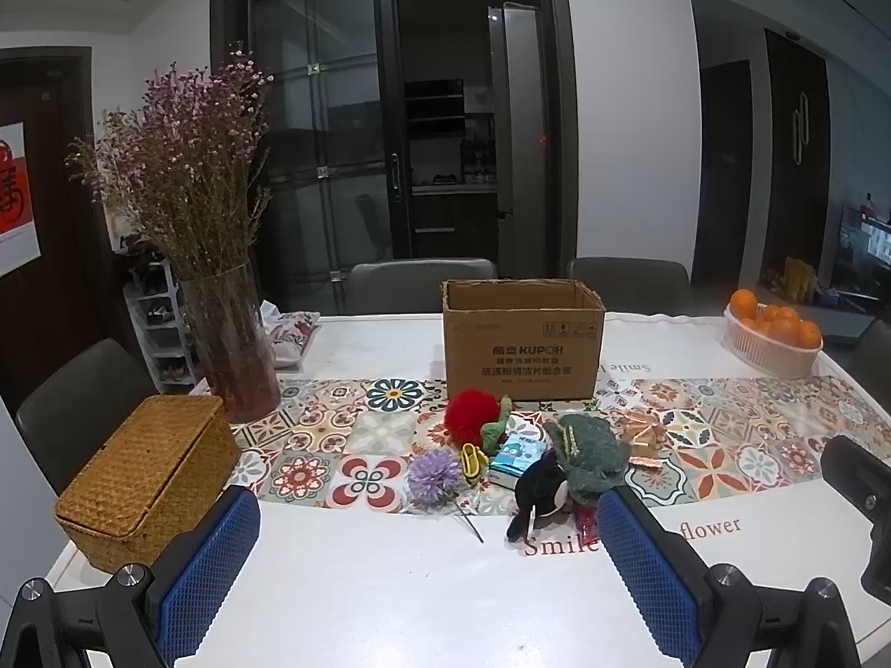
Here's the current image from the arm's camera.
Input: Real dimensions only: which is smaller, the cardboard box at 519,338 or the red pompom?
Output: the red pompom
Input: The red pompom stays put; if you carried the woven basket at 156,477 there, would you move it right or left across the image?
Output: right
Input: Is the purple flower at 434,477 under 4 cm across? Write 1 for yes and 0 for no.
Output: 0
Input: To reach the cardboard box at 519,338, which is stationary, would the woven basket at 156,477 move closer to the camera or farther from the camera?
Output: farther
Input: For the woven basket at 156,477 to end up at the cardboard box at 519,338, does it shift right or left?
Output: right
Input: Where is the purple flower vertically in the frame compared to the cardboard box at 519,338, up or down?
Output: down
